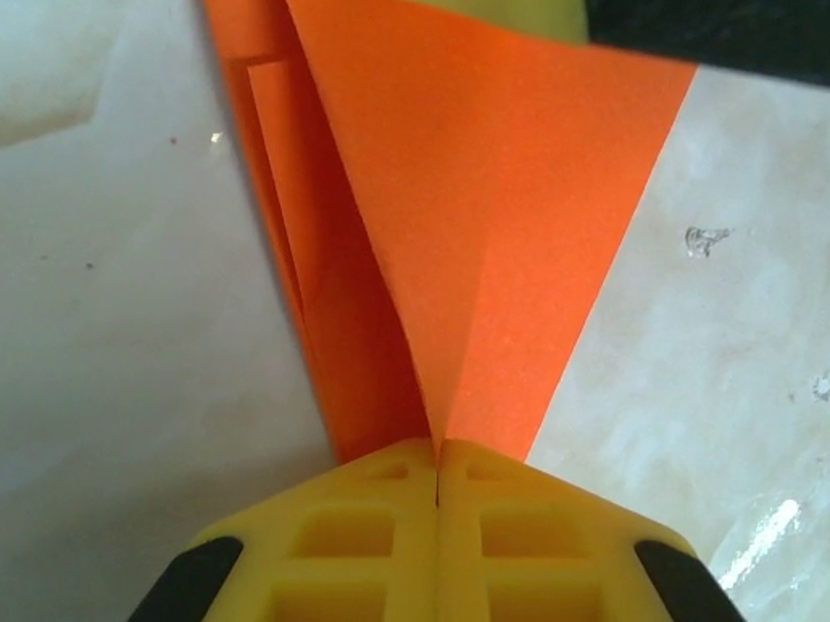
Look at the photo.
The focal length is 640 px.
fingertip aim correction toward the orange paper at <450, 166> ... 0.1 cm to the right, 4.1 cm up
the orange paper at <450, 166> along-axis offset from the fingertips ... 1.9 cm
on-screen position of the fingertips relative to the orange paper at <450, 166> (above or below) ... below
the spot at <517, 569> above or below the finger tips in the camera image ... below
